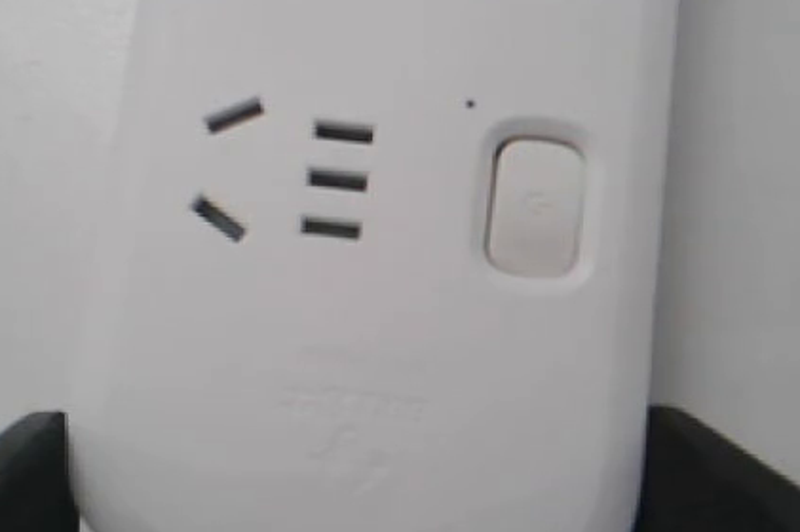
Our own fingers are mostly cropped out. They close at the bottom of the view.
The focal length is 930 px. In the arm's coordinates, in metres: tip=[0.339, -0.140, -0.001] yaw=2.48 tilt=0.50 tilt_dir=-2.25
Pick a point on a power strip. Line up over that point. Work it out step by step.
Power strip: pixel (369, 346)
Spot straight below the gripper: (357, 514)
Error right in the picture: about 0.000 m
Error up in the picture: about 0.021 m
Picture right, in the arm's axes = (cos(yaw), sin(yaw)) = (cos(2.48), sin(2.48)) = (-0.789, 0.614)
Picture up, in the arm's axes = (-sin(yaw), cos(yaw)) = (-0.614, -0.789)
Move = error right * picture right + error up * picture up = 0.000 * (-0.789, 0.614) + 0.021 * (-0.614, -0.789) = (-0.013, -0.017) m
Target = tip + move = (0.339, -0.140) + (-0.013, -0.017) = (0.326, -0.157) m
Distance to move = sqrt((-0.013)^2 + (-0.017)^2) = 0.021 m
Lined up already (within 0.02 m)? 0.021 >= 0.02, so no
